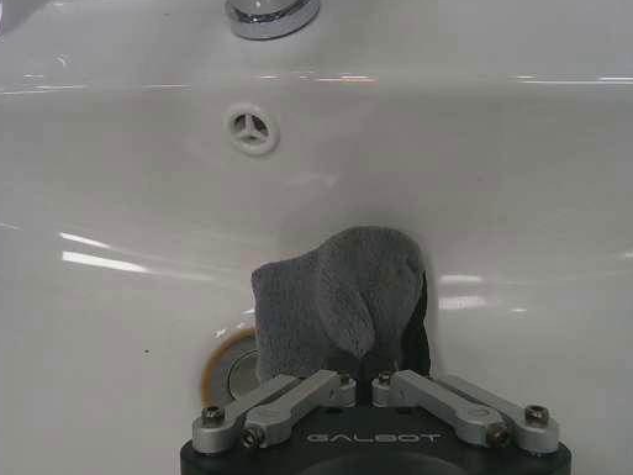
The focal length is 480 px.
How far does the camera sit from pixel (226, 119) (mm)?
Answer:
245 mm
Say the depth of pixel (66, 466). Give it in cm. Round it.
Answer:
25 cm
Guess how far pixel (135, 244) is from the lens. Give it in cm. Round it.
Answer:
30 cm
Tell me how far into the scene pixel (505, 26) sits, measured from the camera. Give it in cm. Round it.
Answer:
22 cm
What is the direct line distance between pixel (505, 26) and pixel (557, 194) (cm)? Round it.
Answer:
8 cm
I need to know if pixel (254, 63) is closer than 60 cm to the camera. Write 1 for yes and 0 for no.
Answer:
1
